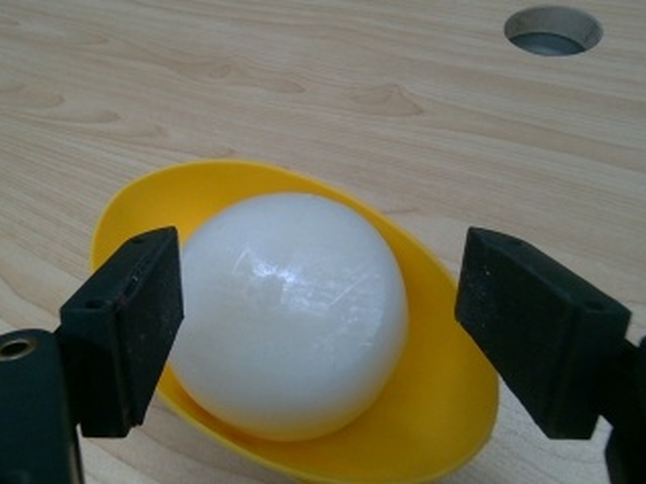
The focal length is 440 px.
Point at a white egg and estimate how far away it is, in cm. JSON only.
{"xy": [289, 343], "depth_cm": 10.4}
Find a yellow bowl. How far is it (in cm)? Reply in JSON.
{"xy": [418, 432], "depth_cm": 10.6}
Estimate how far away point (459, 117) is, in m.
0.222
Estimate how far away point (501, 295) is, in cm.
8.4
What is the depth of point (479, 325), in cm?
9.0
